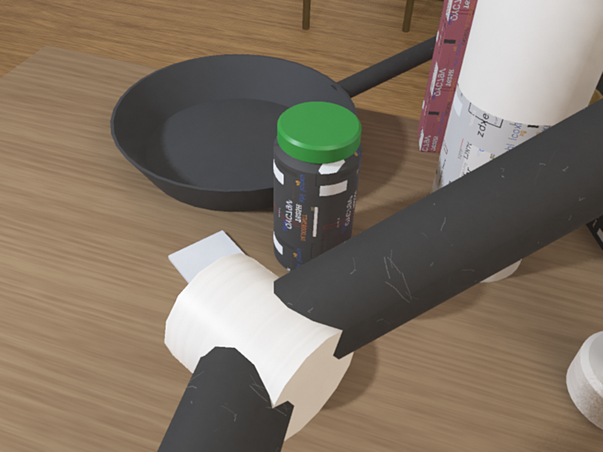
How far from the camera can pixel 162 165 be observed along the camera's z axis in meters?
0.58

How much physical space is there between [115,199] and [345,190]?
239 mm

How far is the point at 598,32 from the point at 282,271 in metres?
0.28

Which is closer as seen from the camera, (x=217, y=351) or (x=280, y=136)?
(x=217, y=351)

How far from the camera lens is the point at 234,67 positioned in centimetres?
66.2

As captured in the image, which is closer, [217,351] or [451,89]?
[217,351]

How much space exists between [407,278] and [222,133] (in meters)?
0.44

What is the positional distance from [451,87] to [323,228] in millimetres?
221

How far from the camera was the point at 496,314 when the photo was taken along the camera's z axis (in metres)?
0.46

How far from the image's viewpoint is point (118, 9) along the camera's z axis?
2.28 metres

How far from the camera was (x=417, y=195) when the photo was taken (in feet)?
1.85

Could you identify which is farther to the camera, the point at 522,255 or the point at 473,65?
the point at 473,65

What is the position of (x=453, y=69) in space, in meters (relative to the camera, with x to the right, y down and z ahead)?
(0.142, -0.146, 0.547)

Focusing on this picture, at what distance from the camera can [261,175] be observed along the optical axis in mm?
570

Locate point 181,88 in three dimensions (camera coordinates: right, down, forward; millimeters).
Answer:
(-133, -152, 646)

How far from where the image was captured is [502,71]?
0.36m

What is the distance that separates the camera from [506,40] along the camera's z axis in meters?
0.35
